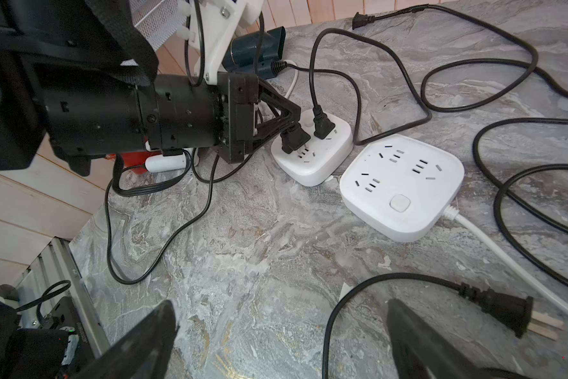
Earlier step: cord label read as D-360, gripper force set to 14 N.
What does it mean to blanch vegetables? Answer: Boil briefly, then cool in ice water
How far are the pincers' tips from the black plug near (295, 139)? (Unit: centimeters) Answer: The fingertips are 21.6 cm from the black plug near (295, 139).
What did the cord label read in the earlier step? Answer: The cord label read D-360.
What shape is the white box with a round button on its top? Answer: Square with rounded corners
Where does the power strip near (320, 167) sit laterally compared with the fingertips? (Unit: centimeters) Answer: Around 4.5 cm right.
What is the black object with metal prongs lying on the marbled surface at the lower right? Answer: It is an electrical plug on the end of a black cord.
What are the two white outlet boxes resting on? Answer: A grey marbled surface
